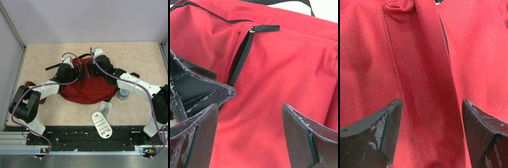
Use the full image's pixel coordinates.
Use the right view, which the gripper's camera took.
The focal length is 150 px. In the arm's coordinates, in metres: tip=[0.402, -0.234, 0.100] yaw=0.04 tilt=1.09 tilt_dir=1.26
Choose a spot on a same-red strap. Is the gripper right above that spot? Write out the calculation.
Same-red strap: at (427, 70)
Spot straight below the gripper: (423, 103)
Gap right in the image ≈ -0.001 m
Gap up in the image ≈ 0.035 m
Image right, in the arm's axes = (cos(yaw), sin(yaw)) = (cos(0.04), sin(0.04)) = (0.999, 0.040)
Image up, in the arm's axes = (-sin(yaw), cos(yaw)) = (-0.040, 0.999)
Move = gap right × image right + gap up × image up = -0.001 × (0.999, 0.040) + 0.035 × (-0.040, 0.999) = (-0.002, 0.035) m
Target = tip + move = (0.402, -0.234) + (-0.002, 0.035) = (0.400, -0.199) m
Distance to move = √((-0.002)² + 0.035²) = 0.035 m
Lined up (within 0.02 m)? 0.035 ≥ 0.02, so no
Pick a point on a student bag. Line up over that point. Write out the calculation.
Student bag: at (350, 52)
Spot straight below the gripper: (423, 103)
Gap right in the image ≈ -0.071 m
Gap up in the image ≈ 0.047 m
Image right, in the arm's axes = (cos(yaw), sin(yaw)) = (cos(0.04), sin(0.04)) = (0.999, 0.040)
Image up, in the arm's axes = (-sin(yaw), cos(yaw)) = (-0.040, 0.999)
Move = gap right × image right + gap up × image up = -0.071 × (0.999, 0.040) + 0.047 × (-0.040, 0.999) = (-0.073, 0.044) m
Target = tip + move = (0.402, -0.234) + (-0.073, 0.044) = (0.329, -0.190) m
Distance to move = √((-0.073)² + 0.044²) = 0.085 m
Lined up before moving (within 0.02 m)? 0.085 ≥ 0.02, so no
